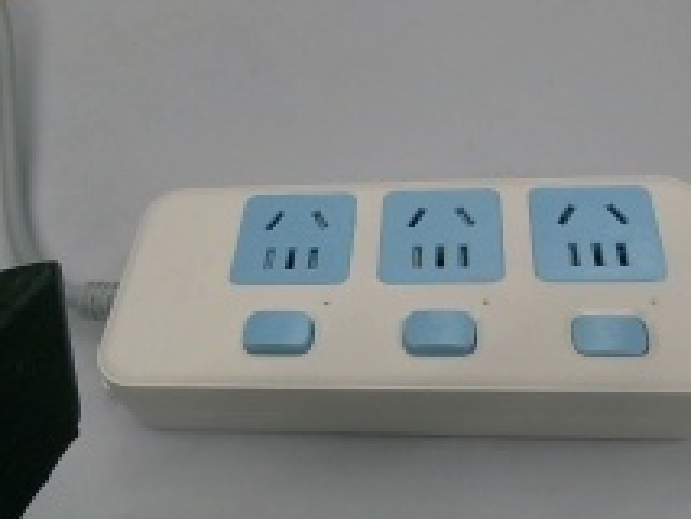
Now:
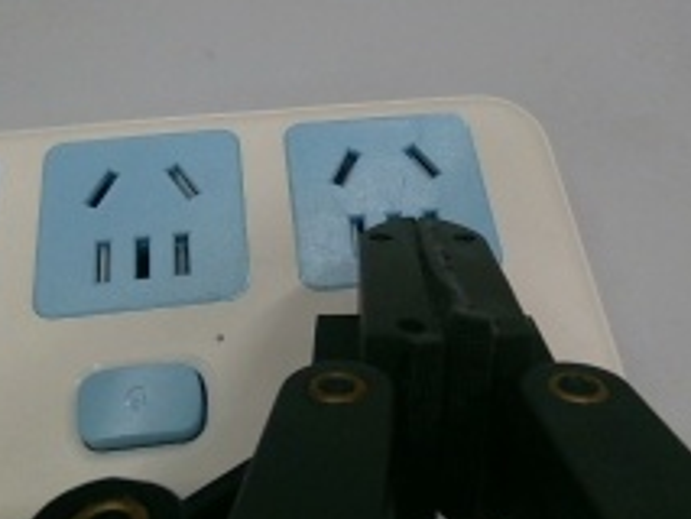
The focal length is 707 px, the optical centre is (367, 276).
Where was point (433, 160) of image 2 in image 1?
[624, 213]
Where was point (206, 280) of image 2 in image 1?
[478, 271]
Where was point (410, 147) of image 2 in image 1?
[609, 205]
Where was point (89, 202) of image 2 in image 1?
[409, 225]
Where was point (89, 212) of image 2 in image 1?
[409, 230]
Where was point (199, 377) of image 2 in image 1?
[472, 321]
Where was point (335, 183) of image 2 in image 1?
[559, 223]
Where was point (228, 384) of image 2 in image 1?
[490, 326]
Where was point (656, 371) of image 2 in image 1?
out of view
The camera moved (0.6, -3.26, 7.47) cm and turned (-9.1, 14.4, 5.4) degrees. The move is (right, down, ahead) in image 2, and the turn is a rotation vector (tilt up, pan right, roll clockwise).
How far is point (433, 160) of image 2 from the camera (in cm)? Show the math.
In image 1: (624, 213)
Lens distortion: small
Corrected for the turn = (624, 213) rotated by (9.1, -14.4, -5.4) degrees = (428, 88)
Shift in y = 88 - 160 = -72 px
Pixels from centre = 88 - 276 = -188 px
Depth = (focal length × move down - pixels from centre × move ahead) / shift = (707 × (-3.26) - (-188) × 7.47) / (-72) = (-2304.82 - (-1404.36)) / (-72) = -900.46 / (-72) = 12.5 cm
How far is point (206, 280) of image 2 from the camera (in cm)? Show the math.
In image 1: (478, 271)
Lens distortion: small
Corrected for the turn = (478, 271) rotated by (9.1, -14.4, -5.4) degrees = (293, 156)
Shift in y = 156 - 280 = -124 px
Pixels from centre = 156 - 276 = -120 px
Depth = (focal length × move down - pixels from centre × move ahead) / shift = (707 × (-3.26) - (-120) × 7.47) / (-124) = (-2304.82 - (-896.4)) / (-124) = -1408.42 / (-124) = 11.4 cm
